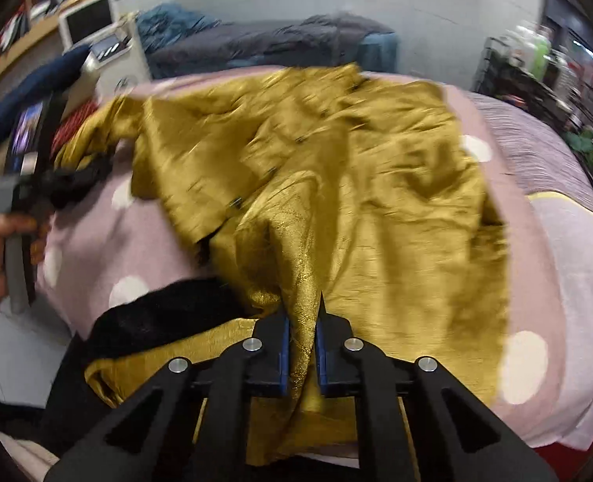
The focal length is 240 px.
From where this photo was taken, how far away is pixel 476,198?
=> roughly 19.2cm
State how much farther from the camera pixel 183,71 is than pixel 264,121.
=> roughly 78.7cm
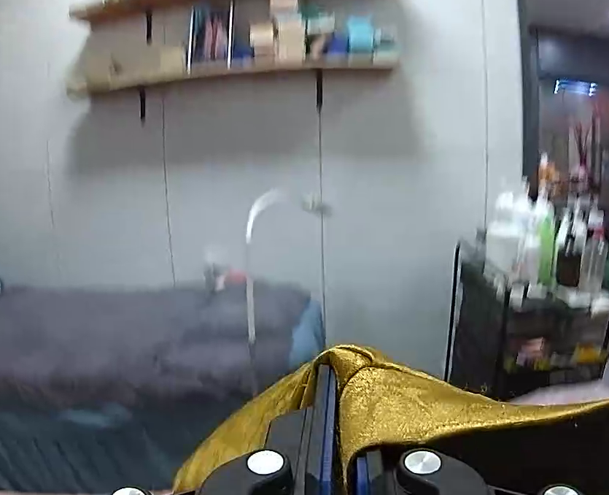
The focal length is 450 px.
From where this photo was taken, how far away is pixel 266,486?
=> roughly 8.2cm
